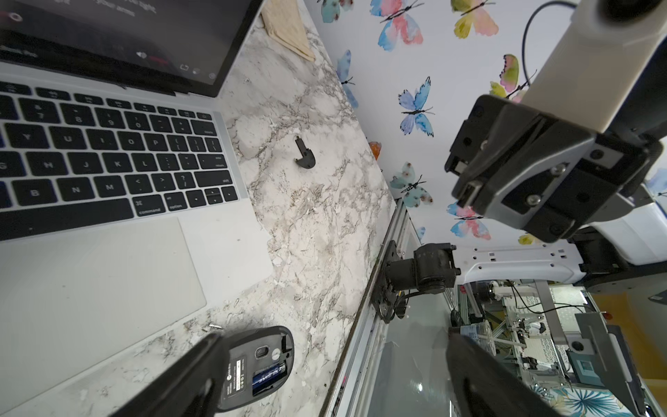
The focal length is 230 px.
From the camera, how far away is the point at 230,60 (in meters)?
0.265

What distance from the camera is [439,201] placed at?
2.392ft

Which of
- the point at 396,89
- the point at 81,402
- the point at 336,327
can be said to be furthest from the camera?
the point at 396,89

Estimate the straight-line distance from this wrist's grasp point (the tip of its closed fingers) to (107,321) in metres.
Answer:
0.186

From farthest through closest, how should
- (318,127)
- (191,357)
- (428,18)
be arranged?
(428,18), (318,127), (191,357)

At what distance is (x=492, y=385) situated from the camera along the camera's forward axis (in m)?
0.068

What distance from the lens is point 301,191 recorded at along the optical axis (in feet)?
1.276

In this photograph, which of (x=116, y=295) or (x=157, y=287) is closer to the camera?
(x=116, y=295)

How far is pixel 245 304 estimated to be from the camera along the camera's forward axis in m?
0.265

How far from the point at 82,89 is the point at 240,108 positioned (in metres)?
0.162

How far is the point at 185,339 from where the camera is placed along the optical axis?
211 millimetres

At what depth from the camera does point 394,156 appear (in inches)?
28.70

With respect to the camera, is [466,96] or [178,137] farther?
[466,96]

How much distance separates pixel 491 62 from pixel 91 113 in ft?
2.305

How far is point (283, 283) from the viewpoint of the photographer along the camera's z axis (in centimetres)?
31.4

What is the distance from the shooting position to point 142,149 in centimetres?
21.6

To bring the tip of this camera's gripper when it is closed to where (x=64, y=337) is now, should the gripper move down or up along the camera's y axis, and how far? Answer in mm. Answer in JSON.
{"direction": "down", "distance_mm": 27}

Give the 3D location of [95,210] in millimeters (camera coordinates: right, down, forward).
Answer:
(-186, -2, 181)

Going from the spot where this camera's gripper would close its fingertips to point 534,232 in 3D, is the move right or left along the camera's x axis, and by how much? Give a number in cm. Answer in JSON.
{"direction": "right", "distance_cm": 11.1}

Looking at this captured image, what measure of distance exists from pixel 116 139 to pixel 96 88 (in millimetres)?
43

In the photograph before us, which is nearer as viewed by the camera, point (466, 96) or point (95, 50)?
point (95, 50)

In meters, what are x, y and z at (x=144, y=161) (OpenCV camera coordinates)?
(-0.176, -0.044, 0.215)

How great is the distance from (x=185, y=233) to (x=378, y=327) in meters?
0.384

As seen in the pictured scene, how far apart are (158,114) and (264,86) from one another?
0.189m

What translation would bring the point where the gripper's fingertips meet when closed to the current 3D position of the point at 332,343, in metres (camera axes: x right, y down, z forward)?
(-0.005, 0.137, 0.261)

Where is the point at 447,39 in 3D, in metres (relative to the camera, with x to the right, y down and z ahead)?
(0.263, -0.384, 0.553)

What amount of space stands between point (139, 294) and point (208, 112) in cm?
19.9
